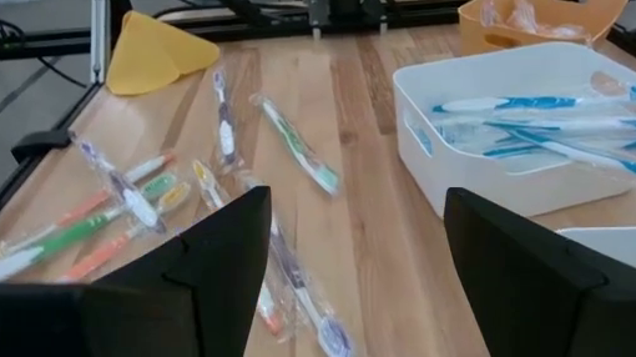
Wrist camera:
| TCP correction for the plastic-wrapped toothbrush at (x=297, y=277) | left by 0.028 m, down by 0.145 m |
| sensor-to-plastic-wrapped toothbrush at (x=297, y=277) distance | 0.294 m |
